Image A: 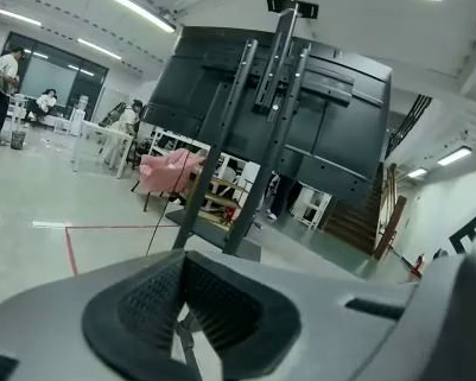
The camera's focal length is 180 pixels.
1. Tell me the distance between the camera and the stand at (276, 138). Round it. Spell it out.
Sixty-five centimetres
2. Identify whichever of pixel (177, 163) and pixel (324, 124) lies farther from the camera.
Pixel (177, 163)
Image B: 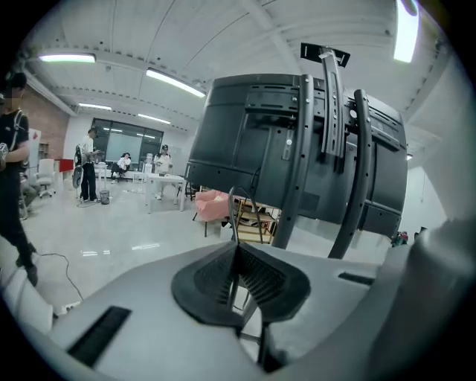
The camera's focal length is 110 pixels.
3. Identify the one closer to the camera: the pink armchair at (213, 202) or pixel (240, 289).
Pixel (240, 289)
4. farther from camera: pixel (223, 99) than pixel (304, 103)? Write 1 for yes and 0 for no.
1
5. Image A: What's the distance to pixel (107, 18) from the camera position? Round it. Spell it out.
One hundred ninety centimetres
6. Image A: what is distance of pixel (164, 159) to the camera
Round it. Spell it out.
Two hundred forty-eight centimetres
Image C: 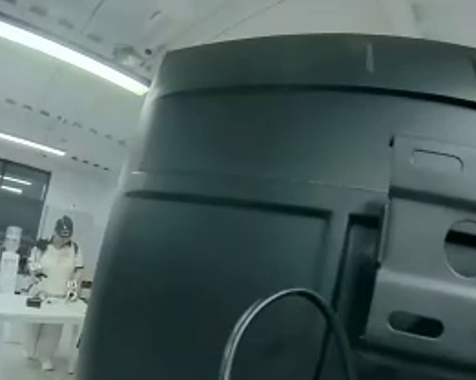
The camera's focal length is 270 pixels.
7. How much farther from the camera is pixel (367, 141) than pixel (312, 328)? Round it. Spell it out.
Five centimetres
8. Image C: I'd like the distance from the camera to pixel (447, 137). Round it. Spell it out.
Twenty-three centimetres
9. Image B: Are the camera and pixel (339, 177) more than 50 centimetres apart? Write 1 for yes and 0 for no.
0
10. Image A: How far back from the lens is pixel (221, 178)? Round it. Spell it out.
Two hundred forty-eight centimetres
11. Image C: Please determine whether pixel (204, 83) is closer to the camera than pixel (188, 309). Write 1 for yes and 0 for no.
0
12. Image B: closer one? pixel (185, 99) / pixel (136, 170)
Pixel (185, 99)
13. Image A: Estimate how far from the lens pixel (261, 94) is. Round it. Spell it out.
Sixty-nine centimetres
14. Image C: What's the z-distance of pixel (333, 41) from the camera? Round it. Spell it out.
Thirty-three centimetres
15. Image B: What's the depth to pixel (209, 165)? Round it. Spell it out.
Fifty-two centimetres
